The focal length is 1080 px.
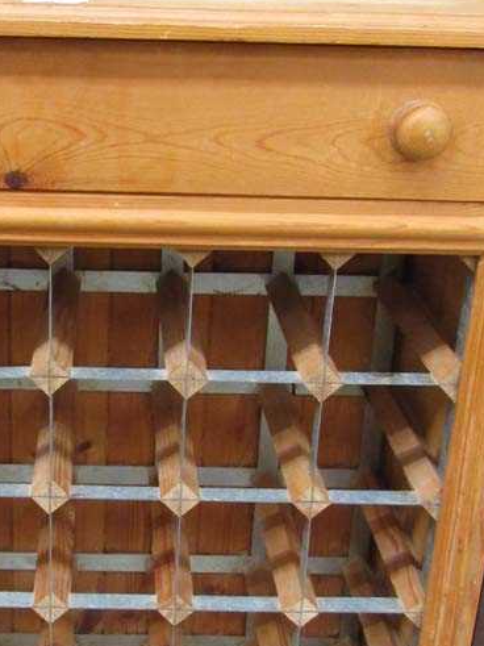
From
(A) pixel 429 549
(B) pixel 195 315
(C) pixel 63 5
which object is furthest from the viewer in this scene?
(B) pixel 195 315

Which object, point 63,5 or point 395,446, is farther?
point 395,446

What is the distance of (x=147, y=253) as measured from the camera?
1431 millimetres

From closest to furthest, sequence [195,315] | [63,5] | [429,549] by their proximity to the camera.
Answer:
1. [63,5]
2. [429,549]
3. [195,315]

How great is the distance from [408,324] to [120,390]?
1.44 ft

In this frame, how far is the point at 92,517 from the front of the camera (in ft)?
5.06

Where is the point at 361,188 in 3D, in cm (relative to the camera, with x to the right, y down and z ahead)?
(11, -12, 104)

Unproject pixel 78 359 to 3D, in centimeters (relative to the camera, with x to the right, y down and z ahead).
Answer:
(-23, 5, 148)

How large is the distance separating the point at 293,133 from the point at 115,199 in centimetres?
17

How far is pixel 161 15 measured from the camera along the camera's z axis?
947 mm

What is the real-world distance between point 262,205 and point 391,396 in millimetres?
417

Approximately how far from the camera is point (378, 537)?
131 centimetres

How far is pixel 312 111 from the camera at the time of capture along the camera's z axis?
1.00 metres

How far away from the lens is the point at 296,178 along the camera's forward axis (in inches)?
40.4

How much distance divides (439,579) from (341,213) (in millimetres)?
416

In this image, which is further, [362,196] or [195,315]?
[195,315]

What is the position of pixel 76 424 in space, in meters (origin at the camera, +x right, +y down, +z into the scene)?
(-0.23, 0.14, 1.50)

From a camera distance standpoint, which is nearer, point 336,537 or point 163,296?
point 163,296

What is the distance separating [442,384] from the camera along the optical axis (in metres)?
1.13

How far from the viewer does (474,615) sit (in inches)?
46.7

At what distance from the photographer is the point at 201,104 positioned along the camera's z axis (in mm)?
989

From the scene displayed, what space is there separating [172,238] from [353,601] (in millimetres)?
478

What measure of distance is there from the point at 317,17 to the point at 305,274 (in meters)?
0.53
